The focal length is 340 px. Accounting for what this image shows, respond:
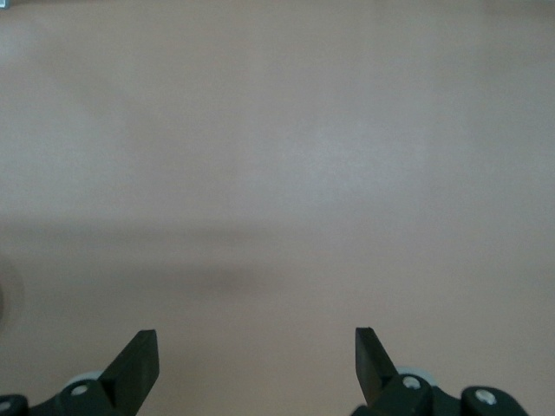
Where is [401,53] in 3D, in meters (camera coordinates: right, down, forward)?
(0.216, -0.275, 0.587)

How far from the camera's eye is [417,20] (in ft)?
1.912

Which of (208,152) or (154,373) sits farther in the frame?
(208,152)

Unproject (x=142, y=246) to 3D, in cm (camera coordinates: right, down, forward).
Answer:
(-24.9, 6.8, 60.8)

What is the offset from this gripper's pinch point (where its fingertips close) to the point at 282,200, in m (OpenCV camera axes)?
(0.016, -0.075, 0.438)

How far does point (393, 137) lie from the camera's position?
1.953ft

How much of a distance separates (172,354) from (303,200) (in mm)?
375

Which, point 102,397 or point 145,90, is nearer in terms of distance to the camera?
point 102,397

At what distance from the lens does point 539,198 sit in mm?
599

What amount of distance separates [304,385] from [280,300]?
0.552 ft

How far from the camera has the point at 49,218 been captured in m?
0.606

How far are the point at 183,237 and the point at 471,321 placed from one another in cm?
55.0

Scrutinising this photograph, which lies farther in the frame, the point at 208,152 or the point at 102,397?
the point at 208,152

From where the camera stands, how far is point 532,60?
0.585 meters

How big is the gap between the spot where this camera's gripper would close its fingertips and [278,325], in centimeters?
47.7

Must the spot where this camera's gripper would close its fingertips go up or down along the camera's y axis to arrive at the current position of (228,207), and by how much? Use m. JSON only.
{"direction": "up", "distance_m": 0.063}

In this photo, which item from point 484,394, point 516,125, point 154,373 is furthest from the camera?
point 516,125

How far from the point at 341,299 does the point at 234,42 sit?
0.498 metres

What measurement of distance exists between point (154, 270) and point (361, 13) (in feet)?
1.930

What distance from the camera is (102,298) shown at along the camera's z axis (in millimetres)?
614

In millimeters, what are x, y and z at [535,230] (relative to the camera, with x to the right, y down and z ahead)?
(464, 38, 602)

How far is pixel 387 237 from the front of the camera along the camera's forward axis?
0.605m

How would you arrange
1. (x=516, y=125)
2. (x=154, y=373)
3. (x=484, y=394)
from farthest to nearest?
(x=516, y=125)
(x=154, y=373)
(x=484, y=394)

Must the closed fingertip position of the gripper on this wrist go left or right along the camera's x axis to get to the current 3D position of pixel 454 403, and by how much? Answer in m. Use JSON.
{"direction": "right", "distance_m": 0.064}

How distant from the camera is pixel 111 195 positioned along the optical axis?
60.4 centimetres

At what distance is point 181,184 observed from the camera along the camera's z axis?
60.2 centimetres

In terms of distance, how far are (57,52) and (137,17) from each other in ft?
0.510
